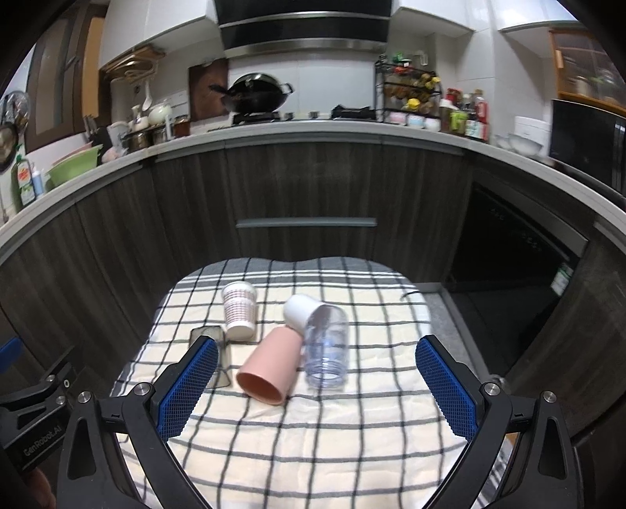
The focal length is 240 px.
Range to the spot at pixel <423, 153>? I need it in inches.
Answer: around 31.3 inches
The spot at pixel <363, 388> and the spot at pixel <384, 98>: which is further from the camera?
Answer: the spot at pixel <384, 98>
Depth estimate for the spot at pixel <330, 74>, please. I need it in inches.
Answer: around 41.3 inches
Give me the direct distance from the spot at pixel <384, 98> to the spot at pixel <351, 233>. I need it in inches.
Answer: around 30.4 inches
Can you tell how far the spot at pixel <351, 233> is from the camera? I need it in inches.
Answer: around 39.8 inches
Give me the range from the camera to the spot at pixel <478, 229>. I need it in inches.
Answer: around 31.8 inches
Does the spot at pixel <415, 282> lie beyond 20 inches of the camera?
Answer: yep
